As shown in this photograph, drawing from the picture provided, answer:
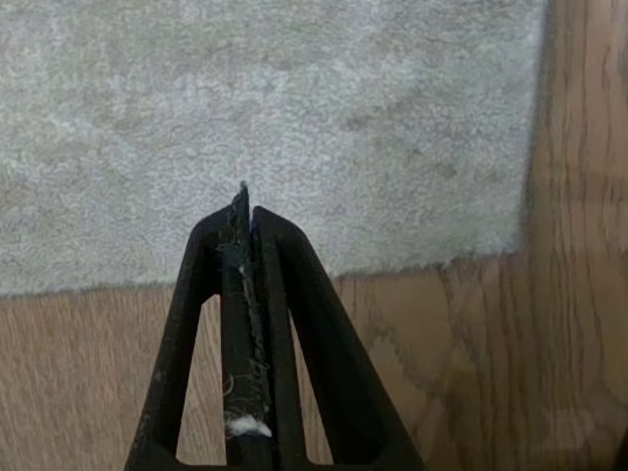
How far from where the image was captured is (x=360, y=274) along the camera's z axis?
489 mm

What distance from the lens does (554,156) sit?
495 millimetres

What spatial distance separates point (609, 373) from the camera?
559 millimetres

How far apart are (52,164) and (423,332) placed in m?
0.271

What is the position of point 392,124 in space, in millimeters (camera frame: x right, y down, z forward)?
(43, -63, 457)

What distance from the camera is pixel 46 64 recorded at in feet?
1.376

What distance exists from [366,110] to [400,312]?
146 millimetres

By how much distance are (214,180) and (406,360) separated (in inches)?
7.45

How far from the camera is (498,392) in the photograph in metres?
0.555

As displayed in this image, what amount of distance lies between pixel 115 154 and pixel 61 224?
0.057 meters

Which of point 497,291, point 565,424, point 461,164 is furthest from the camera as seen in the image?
point 565,424

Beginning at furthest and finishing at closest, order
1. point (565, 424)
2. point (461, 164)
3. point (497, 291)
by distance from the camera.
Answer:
point (565, 424) > point (497, 291) > point (461, 164)

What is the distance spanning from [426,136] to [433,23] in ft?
0.207

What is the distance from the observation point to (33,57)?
41.7 centimetres

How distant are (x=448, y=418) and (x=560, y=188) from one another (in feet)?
0.586

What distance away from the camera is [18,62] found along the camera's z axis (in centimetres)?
41.6

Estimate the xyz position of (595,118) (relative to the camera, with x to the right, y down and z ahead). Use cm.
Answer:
(16.4, -6.8, 48.8)

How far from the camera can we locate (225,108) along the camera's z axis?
0.443m

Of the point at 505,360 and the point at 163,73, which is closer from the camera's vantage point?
the point at 163,73

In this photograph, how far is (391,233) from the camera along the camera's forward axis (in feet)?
1.576

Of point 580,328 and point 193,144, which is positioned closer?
point 193,144

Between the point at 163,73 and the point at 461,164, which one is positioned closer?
the point at 163,73

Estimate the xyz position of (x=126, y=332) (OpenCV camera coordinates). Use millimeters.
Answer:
(-128, 67, 498)
